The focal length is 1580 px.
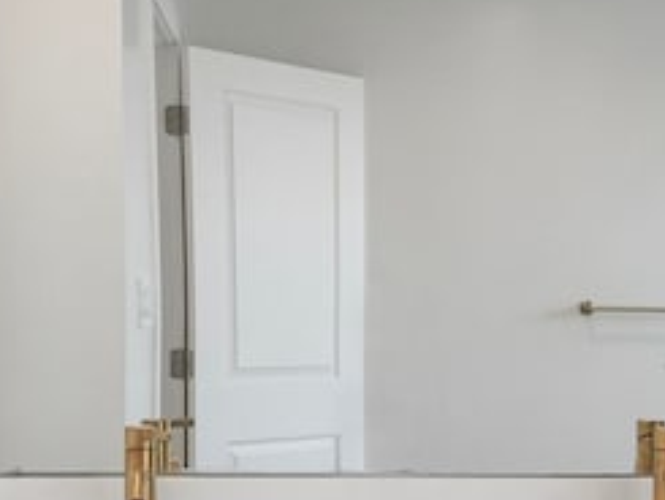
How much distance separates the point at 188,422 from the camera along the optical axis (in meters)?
1.93

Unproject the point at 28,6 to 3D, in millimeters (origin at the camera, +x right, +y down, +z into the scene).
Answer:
(-370, -296, 1967)

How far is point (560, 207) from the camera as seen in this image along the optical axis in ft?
6.37

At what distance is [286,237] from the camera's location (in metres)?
1.95

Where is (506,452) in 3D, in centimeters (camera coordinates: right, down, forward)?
(21, 25, 190)

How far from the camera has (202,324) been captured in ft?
6.34

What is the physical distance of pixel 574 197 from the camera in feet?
6.37

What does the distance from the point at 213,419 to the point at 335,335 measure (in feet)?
0.60

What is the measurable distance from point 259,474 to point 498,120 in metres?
0.52

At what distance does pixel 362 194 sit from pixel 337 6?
231 mm

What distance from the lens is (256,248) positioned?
6.40 feet

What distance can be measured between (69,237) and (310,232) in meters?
0.30

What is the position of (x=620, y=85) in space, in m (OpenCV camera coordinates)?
(0.36, -0.20, 1.94)

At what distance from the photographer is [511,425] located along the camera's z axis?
6.26 feet

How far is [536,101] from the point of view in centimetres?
194

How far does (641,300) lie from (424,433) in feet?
1.03

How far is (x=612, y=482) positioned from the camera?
6.20 feet

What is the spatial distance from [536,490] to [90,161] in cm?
68
